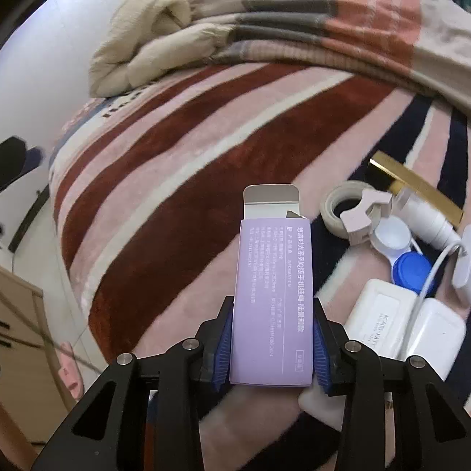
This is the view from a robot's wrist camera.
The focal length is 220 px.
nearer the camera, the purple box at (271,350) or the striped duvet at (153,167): purple box
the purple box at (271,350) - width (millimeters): 35
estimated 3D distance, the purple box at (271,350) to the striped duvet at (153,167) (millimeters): 202
